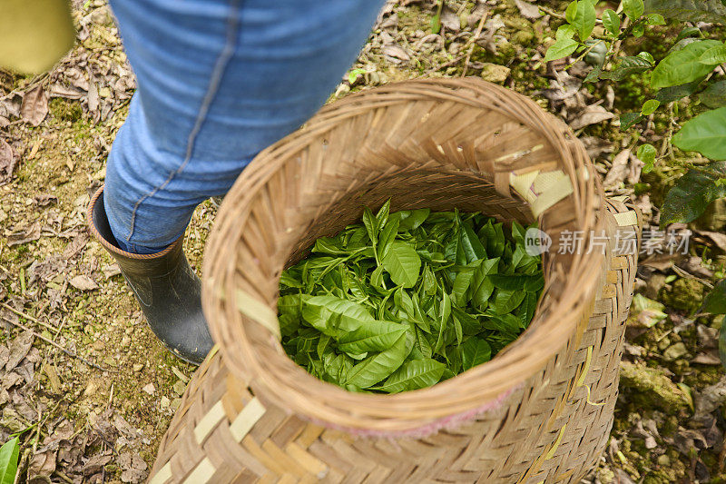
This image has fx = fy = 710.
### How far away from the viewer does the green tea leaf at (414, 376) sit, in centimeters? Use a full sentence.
From the viewpoint of this photo, the green tea leaf at (414, 376) is 70 cm away.

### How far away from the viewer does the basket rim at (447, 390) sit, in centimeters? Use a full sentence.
From the viewpoint of this photo, the basket rim at (447, 390) is 51 cm away.

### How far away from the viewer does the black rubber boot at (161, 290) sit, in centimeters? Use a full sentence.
From the viewpoint of this photo, the black rubber boot at (161, 290) is 82 cm away.

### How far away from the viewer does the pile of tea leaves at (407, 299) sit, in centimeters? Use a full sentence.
From the viewpoint of this photo, the pile of tea leaves at (407, 299) is 75 cm away.

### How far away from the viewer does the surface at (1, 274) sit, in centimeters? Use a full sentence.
From the viewpoint of this photo, the surface at (1, 274) is 96 cm away.

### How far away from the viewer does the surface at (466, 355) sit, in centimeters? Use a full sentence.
From the viewpoint of this photo, the surface at (466, 355) is 73 cm away.

